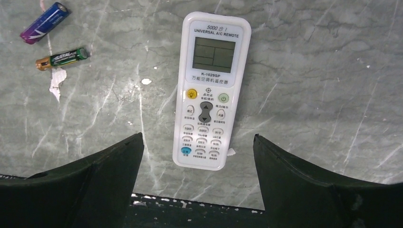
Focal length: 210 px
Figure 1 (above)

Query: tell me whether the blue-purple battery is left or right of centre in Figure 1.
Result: left
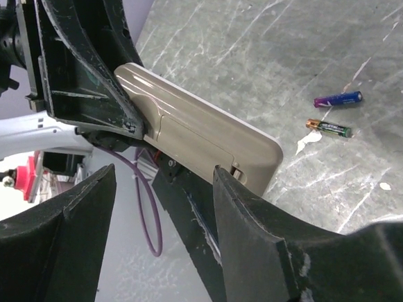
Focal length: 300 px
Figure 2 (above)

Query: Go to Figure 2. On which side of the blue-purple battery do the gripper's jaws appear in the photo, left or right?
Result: left
